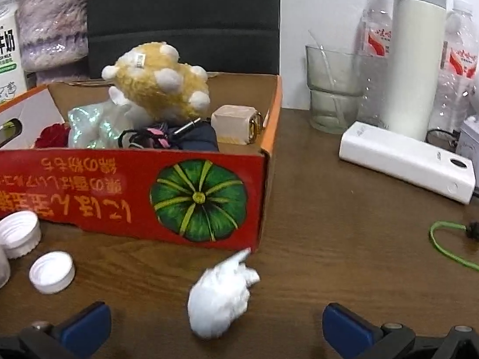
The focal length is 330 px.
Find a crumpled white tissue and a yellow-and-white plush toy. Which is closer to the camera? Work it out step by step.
Crumpled white tissue: pixel (220, 298), depth ≈ 15.5 cm
Yellow-and-white plush toy: pixel (156, 88), depth ≈ 23.9 cm
Comparison: 15.5 < 23.9
Closer to the camera: crumpled white tissue
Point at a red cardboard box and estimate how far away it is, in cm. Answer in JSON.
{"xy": [86, 193], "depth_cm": 20.4}
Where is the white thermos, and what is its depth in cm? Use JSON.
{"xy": [414, 48], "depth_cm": 26.6}
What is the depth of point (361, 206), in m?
0.257
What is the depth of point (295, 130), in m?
0.394
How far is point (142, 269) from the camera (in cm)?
20.3
